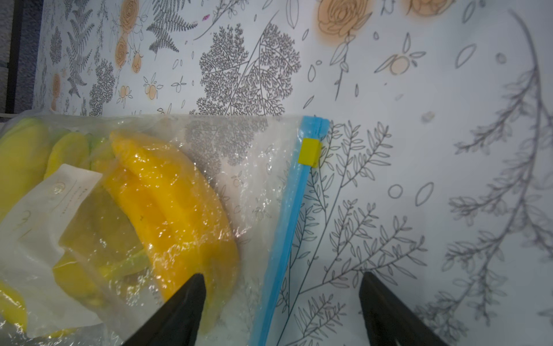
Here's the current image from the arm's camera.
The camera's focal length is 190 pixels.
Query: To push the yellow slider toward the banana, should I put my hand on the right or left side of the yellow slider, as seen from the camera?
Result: right
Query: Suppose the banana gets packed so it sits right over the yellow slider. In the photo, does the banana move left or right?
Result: right
